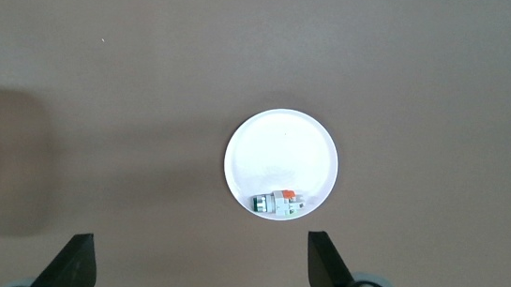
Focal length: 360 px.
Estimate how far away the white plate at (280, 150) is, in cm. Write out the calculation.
True size ≈ 18.4 cm
Edge pixels: (224, 164), (337, 164)
Size in pixels = 337 - 224 = 113 px
Distance from the camera = focal length * true size / size in pixels = 360 * 18.4 / 113 = 58.6 cm
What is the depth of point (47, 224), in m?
0.624
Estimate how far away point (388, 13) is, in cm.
58.4
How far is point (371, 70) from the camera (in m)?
0.592
